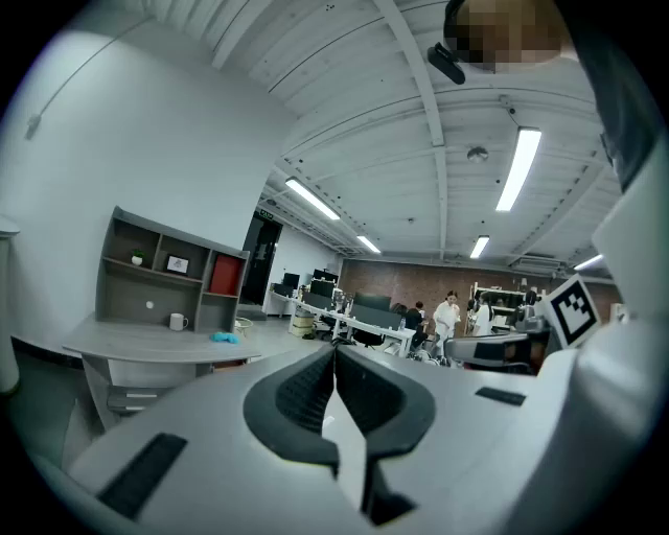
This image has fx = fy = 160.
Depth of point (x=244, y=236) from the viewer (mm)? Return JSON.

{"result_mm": 1167}

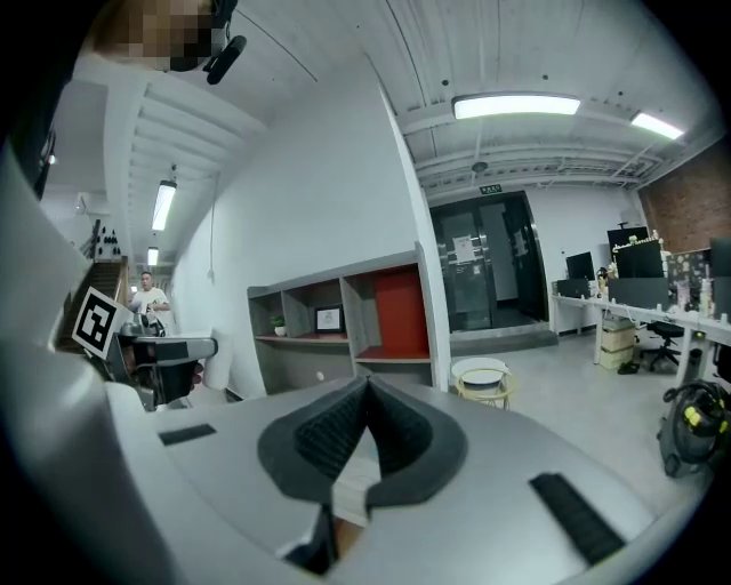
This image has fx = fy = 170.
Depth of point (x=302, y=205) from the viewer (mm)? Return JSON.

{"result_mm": 829}

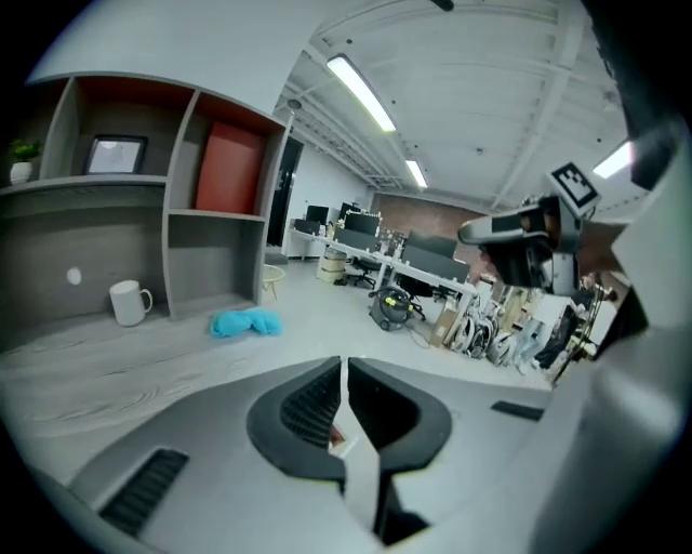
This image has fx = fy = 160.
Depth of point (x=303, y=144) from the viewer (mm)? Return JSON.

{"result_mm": 3038}

